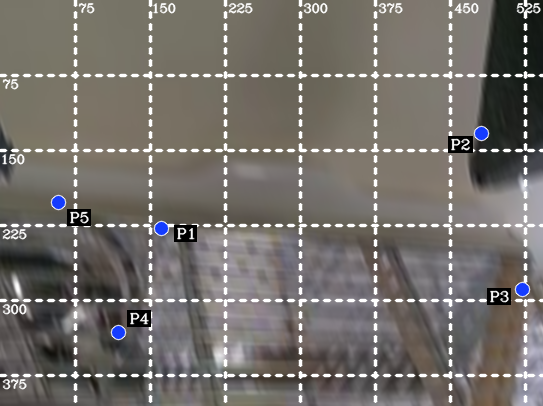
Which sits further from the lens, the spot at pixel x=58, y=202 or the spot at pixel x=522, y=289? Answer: the spot at pixel x=522, y=289
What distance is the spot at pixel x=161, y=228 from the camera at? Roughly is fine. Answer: about 251 mm
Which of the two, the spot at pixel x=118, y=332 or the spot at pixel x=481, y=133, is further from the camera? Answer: the spot at pixel x=118, y=332
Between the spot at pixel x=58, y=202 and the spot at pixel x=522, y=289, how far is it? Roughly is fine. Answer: about 169 mm
